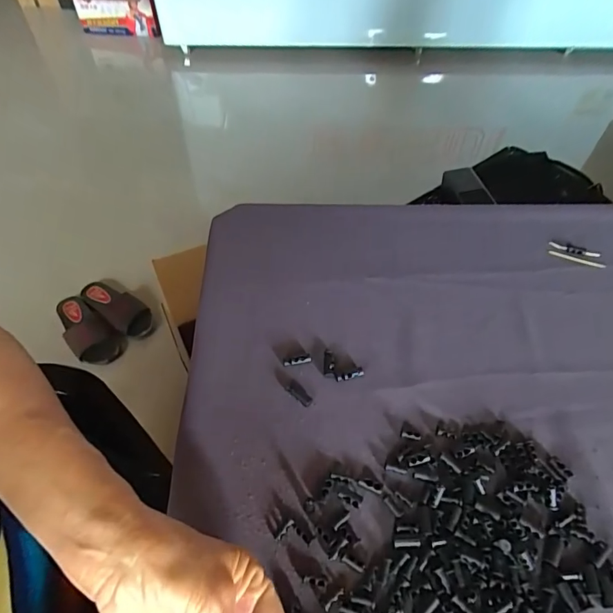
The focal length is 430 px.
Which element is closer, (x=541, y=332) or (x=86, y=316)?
(x=541, y=332)

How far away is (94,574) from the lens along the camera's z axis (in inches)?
8.97

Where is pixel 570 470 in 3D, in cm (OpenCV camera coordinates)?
(20.4, 12.6, 32.8)

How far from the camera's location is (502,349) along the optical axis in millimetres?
398

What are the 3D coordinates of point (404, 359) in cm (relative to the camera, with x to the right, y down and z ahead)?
(9.1, 4.9, 39.3)

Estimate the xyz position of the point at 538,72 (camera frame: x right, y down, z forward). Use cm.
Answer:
(126.1, -126.7, 226.1)

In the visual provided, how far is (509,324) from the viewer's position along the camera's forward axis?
0.419m

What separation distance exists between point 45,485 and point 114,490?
40 mm

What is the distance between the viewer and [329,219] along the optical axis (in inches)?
19.15

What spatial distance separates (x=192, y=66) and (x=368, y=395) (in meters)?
2.321

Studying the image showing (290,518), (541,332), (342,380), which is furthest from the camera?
(541,332)

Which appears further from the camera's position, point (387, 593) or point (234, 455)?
point (234, 455)

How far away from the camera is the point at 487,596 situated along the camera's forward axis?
0.909ft

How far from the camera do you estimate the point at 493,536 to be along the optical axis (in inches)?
11.71

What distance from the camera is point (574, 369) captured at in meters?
0.385

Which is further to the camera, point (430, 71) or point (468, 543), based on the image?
point (430, 71)

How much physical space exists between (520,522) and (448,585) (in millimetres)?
71

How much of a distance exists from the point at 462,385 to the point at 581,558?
14.1cm

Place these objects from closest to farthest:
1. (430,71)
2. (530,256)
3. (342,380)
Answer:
(342,380)
(530,256)
(430,71)

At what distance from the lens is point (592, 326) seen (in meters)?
0.417

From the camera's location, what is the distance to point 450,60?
6.901ft

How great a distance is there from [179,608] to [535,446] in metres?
0.276

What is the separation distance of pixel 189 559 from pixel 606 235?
54.2 centimetres
